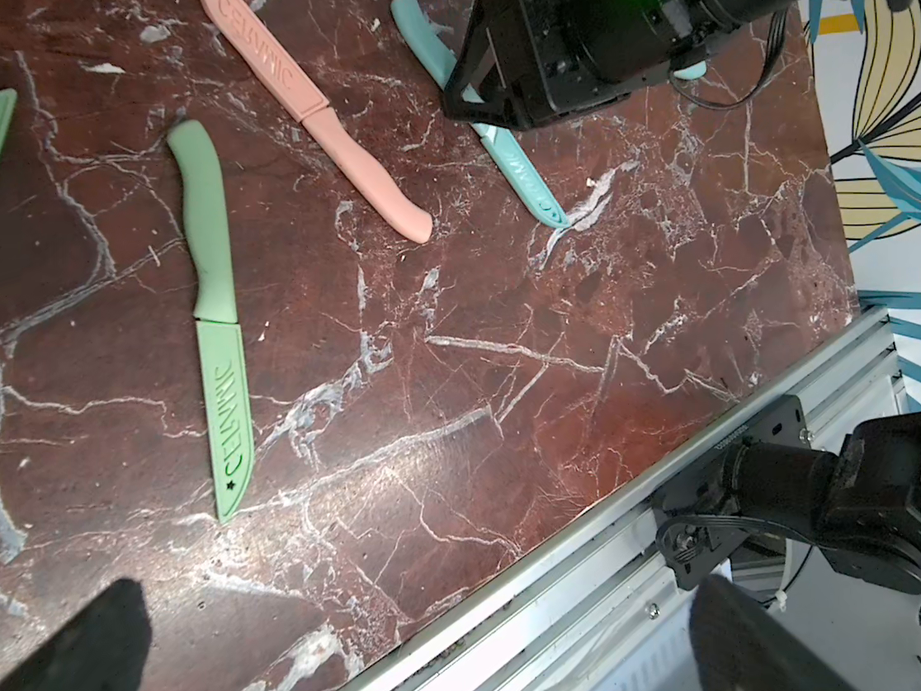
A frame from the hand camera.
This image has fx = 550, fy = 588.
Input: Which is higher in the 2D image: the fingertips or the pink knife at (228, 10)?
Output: the pink knife at (228, 10)
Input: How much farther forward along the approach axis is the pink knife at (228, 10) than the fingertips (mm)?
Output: 234
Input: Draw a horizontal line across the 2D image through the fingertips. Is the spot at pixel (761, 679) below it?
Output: yes
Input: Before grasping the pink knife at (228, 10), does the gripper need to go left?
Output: yes
